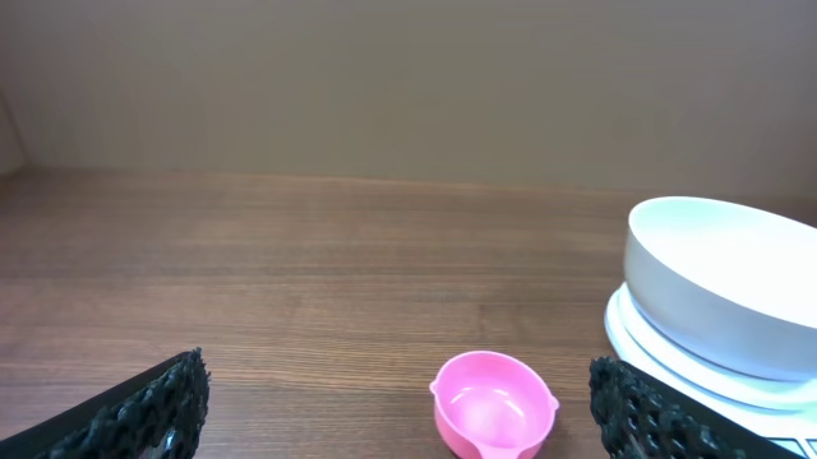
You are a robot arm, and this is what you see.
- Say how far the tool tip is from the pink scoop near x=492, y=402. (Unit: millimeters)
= 212
